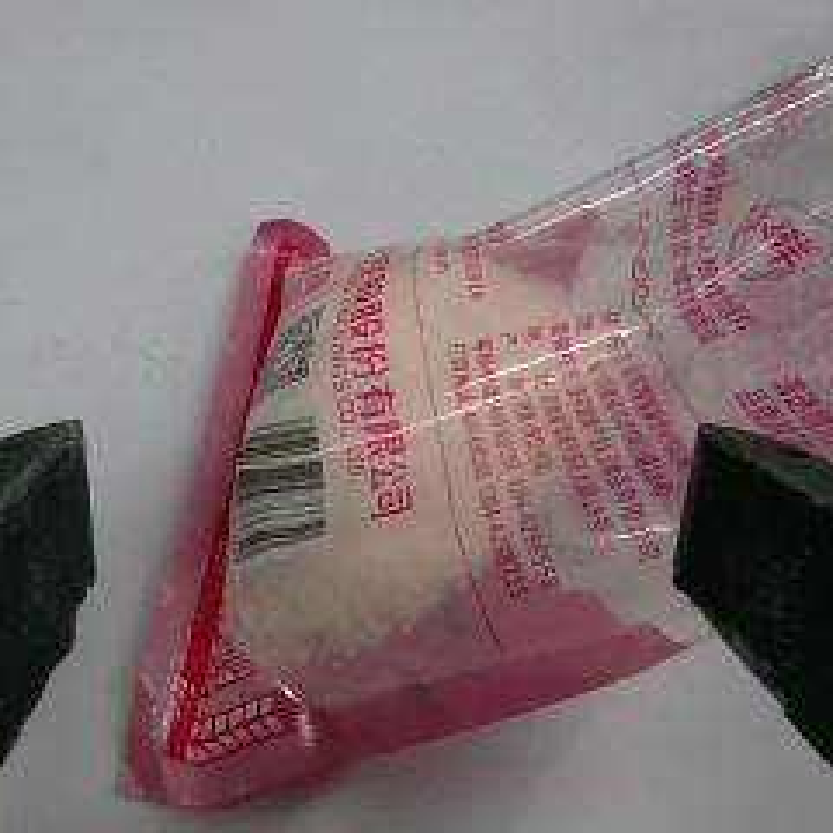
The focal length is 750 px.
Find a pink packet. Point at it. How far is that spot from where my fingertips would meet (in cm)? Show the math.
Where the fingertips would meet: at (387, 460), depth ≈ 11.2 cm
Pink packet: at (782, 286), depth ≈ 14.1 cm
Forward = object depth - fingertip depth = 14.1 - 11.2 = 2.9 cm
Right of the fingertips ≈ 7.7 cm
Down from the fingertips ≈ -3.1 cm
Total distance = √(forward² + right² + down²) = √(2.9² + 7.7² + (-3.1)²) = 8.8 cm
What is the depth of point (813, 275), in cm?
13.9
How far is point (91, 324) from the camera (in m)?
0.21
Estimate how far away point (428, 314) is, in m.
0.15
